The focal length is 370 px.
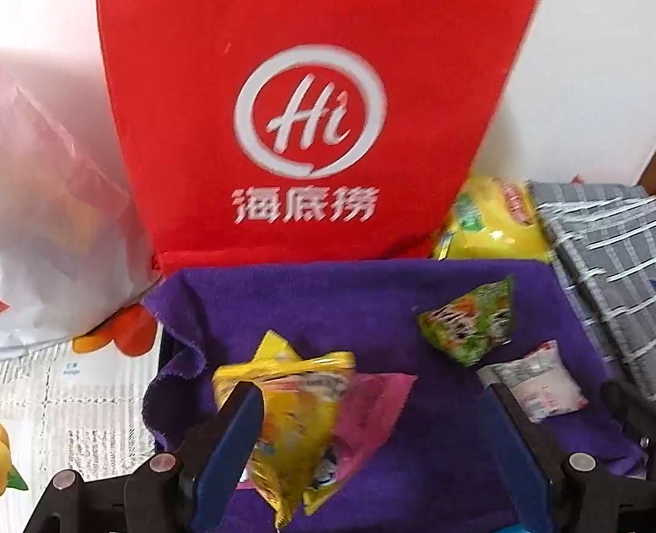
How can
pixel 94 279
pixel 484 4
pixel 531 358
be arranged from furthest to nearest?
pixel 531 358, pixel 94 279, pixel 484 4

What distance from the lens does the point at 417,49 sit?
0.168m

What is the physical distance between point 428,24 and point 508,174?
0.309 metres

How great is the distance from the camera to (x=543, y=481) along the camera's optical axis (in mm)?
60

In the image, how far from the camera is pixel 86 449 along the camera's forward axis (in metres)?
0.199

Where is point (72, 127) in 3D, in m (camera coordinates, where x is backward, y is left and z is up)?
(-0.260, 0.235, 0.128)

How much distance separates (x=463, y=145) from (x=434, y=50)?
2.81 inches

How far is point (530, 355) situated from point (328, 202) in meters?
0.198

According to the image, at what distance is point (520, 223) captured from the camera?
1.100ft

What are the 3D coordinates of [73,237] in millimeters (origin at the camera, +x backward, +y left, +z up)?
(-208, 174, 23)

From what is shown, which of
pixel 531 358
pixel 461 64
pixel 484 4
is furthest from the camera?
pixel 531 358

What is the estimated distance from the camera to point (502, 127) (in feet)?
1.185

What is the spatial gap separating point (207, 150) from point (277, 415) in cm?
15.1

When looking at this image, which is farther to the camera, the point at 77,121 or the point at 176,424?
the point at 77,121

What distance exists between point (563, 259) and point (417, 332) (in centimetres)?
17.1

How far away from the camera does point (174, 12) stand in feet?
0.443

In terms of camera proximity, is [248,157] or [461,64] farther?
[248,157]

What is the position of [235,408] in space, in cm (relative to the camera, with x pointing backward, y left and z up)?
(-9.6, 2.7, -3.9)

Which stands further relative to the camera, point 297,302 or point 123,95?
point 297,302

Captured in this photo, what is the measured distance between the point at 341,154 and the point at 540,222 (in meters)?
0.250

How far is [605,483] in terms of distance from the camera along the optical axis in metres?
0.052

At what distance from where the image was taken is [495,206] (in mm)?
336

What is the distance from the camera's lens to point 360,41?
0.538 ft
